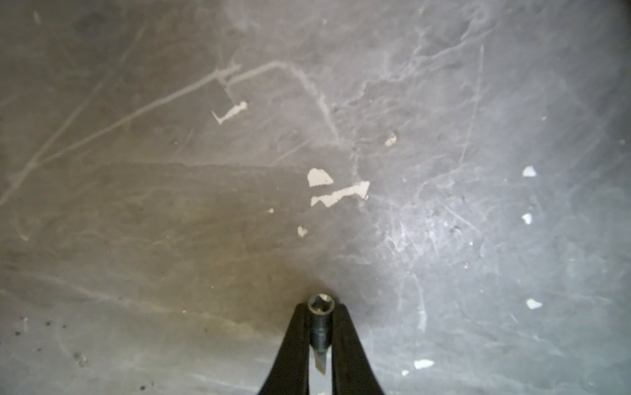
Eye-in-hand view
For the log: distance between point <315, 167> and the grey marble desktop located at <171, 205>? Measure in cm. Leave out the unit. 5.9
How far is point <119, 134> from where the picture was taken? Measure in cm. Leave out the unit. 8.2
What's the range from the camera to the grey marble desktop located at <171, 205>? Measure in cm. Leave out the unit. 8.8
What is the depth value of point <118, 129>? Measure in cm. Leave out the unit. 8.2
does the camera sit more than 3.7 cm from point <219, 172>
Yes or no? Yes.
